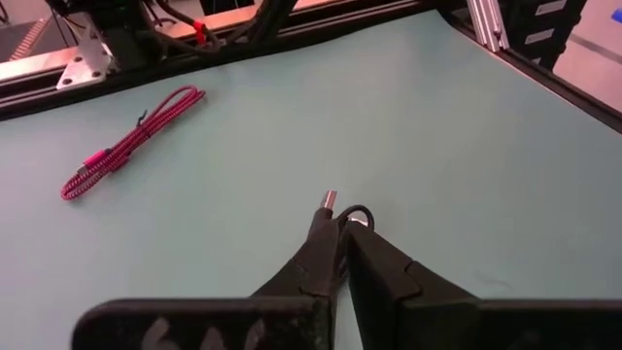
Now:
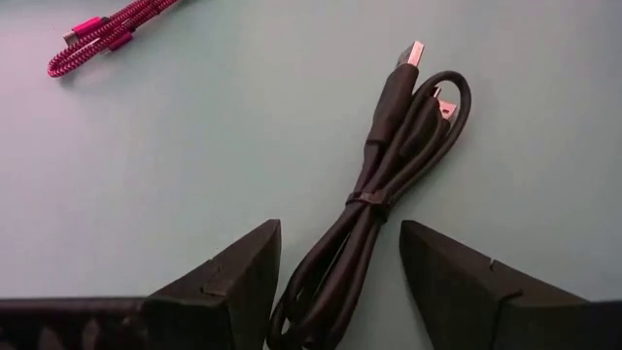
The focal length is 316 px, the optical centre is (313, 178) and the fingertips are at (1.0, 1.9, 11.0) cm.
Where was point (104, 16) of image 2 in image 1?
[107, 147]
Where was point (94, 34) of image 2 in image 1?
[100, 164]
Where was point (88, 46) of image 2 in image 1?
[95, 174]
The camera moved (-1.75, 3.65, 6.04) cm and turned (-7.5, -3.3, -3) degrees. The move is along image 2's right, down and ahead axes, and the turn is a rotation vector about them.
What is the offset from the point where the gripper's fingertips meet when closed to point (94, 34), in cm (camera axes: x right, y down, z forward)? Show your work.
Same point in image 1: (100, 164)
Lens distortion: small
Corrected for the turn = (100, 164) rotated by (7.5, 3.3, 3) degrees = (124, 113)
Disparity in y = 113 - 34 = 79 px
Pixels from centre = 113 - 178 = -65 px
Depth = (focal length * move down - pixels from centre * move ahead) / disparity = (316 * 3.65 - (-65) * 6.04) / 79 = (1153.4 - (-392.6)) / 79 = 1546 / 79 = 19.6 cm
Right of the camera ≈ -13.8 cm
Down from the camera ≈ -9.0 cm
From the fingertips = (right, down, depth) - fingertips = (-13.8, -9.0, 19.6) - (1.0, 1.9, 11.0) = (-14.8, -10.9, 8.6) cm
If I closed now, would that point be between the fingertips? no
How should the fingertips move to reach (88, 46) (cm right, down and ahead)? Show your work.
Same point in image 1: (95, 174)
Lens distortion: small
Corrected for the turn = (95, 174) rotated by (7.5, 3.3, 3) degrees = (120, 123)
Disparity in y = 123 - 46 = 77 px
Pixels from centre = 123 - 178 = -55 px
Depth = (focal length * move down - pixels from centre * move ahead) / disparity = (316 * 3.65 - (-55) * 6.04) / 77 = (1153.4 - (-332.2)) / 77 = 1485.6 / 77 = 19.3 cm
Right of the camera ≈ -14.0 cm
Down from the camera ≈ -8.1 cm
From the fingertips = (right, down, depth) - fingertips = (-14.0, -8.1, 19.3) - (1.0, 1.9, 11.0) = (-15.0, -10.0, 8.3) cm
If I closed now, would that point be between the fingertips? no
